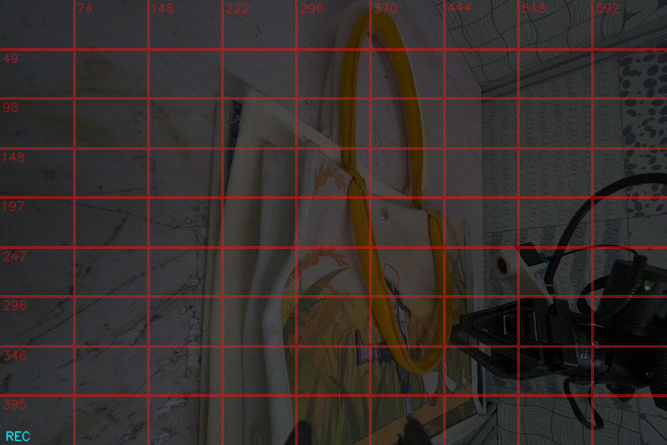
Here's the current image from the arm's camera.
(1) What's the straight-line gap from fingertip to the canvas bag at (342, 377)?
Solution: 14.6 centimetres.
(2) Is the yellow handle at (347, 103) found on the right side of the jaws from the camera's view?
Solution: nope
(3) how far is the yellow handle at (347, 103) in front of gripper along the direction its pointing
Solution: 23.7 centimetres or so.
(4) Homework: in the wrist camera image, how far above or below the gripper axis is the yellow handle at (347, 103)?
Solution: The yellow handle at (347, 103) is 8.4 centimetres up.
